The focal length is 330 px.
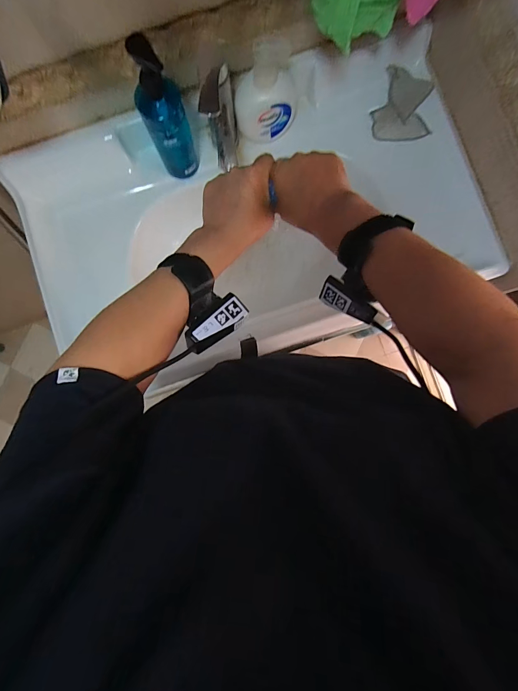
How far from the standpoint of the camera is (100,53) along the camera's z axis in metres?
0.468

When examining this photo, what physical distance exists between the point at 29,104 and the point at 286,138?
1.395 feet

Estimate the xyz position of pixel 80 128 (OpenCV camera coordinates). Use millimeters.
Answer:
(-320, -391, 592)

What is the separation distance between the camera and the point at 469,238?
0.601 m

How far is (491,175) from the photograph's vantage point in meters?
0.564

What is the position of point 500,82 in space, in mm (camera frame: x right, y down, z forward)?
(362, -394, 494)

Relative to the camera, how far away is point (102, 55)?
47.1 centimetres

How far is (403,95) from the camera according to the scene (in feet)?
1.995

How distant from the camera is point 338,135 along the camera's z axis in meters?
0.636

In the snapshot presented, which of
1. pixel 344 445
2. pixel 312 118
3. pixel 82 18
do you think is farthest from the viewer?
pixel 312 118

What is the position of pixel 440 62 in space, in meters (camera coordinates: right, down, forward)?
(0.324, -0.506, 0.588)

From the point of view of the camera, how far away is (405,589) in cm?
28.1

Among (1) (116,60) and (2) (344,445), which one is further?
(1) (116,60)

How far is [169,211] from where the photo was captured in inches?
25.02

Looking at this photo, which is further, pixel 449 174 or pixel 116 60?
pixel 449 174

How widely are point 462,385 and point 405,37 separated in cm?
67.0

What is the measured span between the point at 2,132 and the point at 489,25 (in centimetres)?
81.9

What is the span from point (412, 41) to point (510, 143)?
266 millimetres

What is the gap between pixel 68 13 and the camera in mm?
405

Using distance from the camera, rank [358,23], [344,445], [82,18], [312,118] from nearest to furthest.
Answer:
[344,445] → [82,18] → [358,23] → [312,118]

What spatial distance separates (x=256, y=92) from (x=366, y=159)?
0.242m

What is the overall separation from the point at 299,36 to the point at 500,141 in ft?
1.192

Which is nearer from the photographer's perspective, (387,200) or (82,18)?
(82,18)
